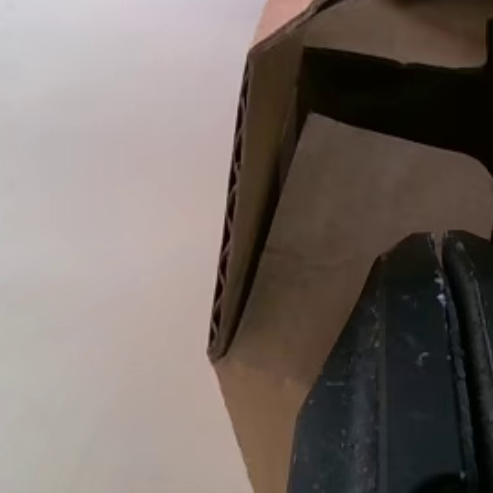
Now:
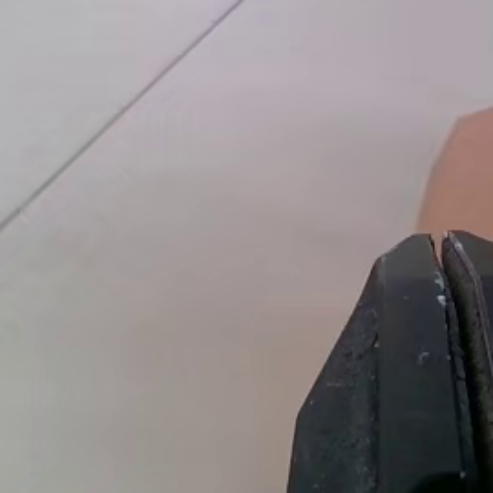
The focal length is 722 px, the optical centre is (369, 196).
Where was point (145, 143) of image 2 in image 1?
[3, 9]
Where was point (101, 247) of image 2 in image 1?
out of view
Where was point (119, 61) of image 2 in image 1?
out of view
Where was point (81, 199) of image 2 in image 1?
out of view
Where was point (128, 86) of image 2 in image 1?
out of view
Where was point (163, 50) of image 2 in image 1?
out of view
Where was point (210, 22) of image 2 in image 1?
out of view
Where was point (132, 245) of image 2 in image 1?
out of view
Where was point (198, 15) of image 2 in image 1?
out of view
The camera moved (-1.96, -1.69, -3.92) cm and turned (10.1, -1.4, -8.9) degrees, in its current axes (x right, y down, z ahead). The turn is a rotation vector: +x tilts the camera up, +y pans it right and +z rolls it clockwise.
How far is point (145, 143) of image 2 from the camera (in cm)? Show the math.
Same point in image 1: (3, 9)
Lens distortion: small
Without the rotation = (3, 9) rotated by (-10.1, 1.4, 8.9) degrees = (59, 91)
Parallax in x = 59 − 145 = -86 px
Pixels from centre = 59 − 369 = -310 px
Depth = (focal length × move right − pixels from centre × move ahead) / parallax = (722 × (-1.96) − (-310) × (-3.92)) / (-86) = (-1415.12 − 1215.2) / (-86) = -2630.32 / (-86) = 30.6 cm
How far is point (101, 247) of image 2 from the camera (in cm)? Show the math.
Same point in image 1: out of view, so can't triangulate
Depth by eye ≈ 25.5 cm
